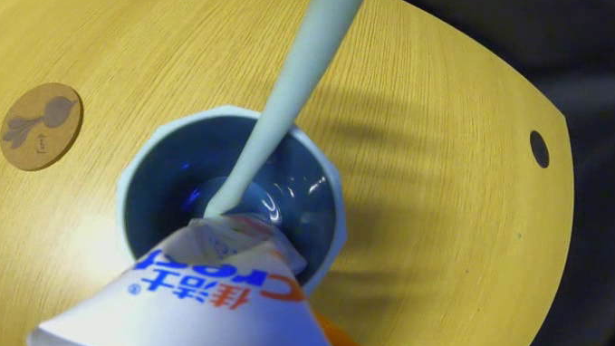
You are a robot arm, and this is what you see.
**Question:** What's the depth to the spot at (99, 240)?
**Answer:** 6.0 inches

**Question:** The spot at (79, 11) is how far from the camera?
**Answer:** 7.5 inches

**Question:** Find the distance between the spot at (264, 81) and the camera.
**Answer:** 8.7 inches

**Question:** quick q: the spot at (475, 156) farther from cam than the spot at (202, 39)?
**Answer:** yes

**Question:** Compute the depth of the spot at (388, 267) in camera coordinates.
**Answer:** 8.0 inches

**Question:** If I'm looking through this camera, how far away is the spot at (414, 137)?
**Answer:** 9.5 inches

